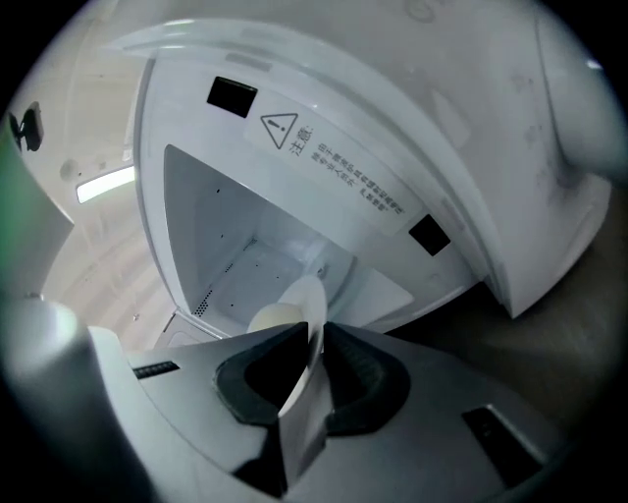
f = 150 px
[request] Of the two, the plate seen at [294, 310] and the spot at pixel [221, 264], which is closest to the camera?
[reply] the plate seen at [294, 310]
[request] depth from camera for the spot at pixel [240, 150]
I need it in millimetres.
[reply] 49 millimetres
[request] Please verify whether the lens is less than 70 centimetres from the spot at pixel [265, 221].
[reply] yes
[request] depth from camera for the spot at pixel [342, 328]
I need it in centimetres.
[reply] 9.0 centimetres
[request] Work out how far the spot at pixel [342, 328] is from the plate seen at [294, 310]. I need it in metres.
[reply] 0.065 metres
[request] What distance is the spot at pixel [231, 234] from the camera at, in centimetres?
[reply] 26.4 centimetres
